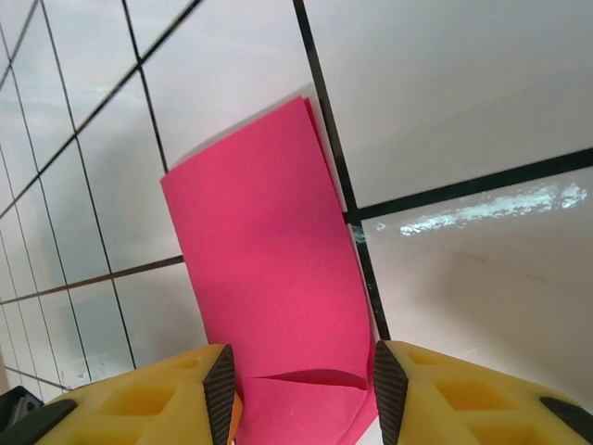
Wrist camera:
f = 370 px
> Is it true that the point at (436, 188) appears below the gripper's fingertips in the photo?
no
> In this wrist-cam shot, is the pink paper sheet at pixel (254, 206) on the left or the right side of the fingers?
left
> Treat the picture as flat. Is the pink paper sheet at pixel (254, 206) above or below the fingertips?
above
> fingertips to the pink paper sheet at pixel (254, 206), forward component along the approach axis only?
6.5 cm
